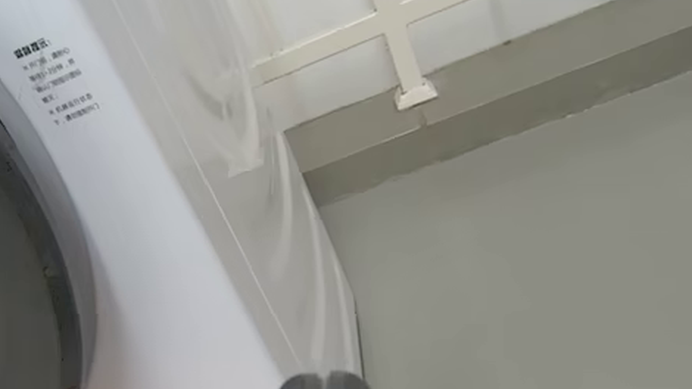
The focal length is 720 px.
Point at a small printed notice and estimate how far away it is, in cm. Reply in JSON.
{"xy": [47, 62], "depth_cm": 39.7}
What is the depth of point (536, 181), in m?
1.029
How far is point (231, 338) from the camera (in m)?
0.490
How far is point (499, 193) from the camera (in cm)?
104.3
